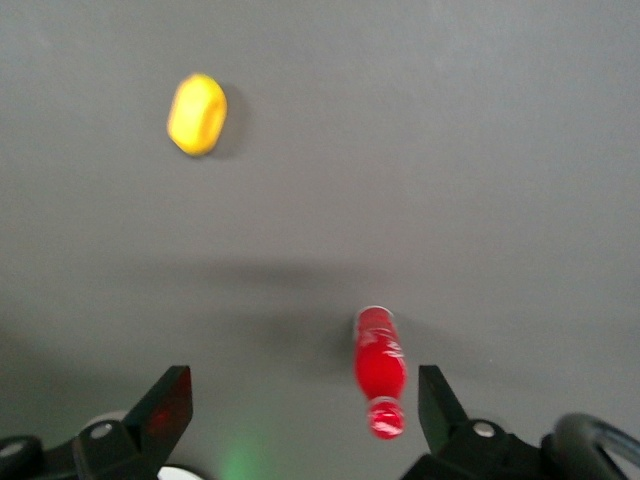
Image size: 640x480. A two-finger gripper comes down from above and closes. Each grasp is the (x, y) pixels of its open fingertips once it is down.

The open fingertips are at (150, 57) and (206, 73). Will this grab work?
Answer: No

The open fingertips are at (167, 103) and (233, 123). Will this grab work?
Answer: Yes

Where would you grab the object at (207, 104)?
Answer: [[168, 97], [232, 129]]

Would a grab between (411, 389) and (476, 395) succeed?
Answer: No

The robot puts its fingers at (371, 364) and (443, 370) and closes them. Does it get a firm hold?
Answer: No

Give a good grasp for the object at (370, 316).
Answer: [[349, 377], [418, 420]]

